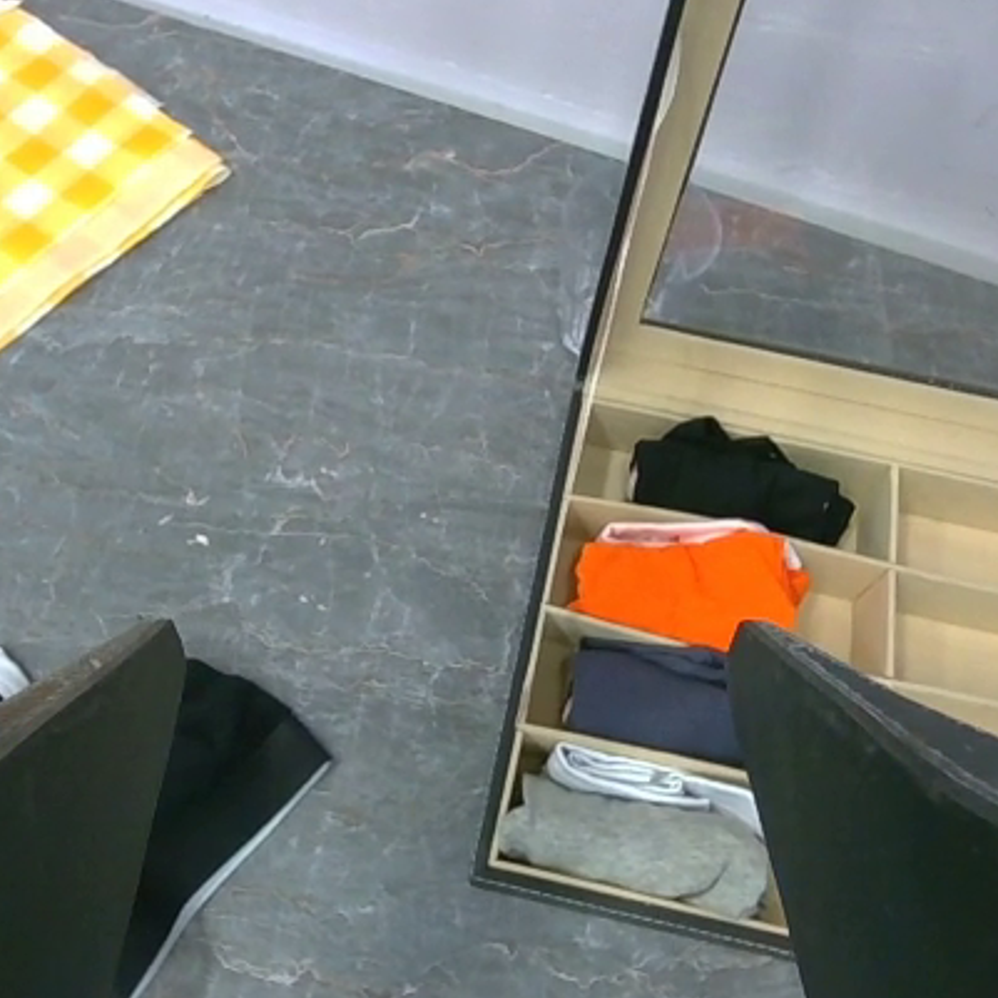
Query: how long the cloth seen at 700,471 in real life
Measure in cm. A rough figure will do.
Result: 11
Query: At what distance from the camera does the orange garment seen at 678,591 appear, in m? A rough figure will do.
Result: 0.45
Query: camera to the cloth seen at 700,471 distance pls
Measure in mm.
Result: 482
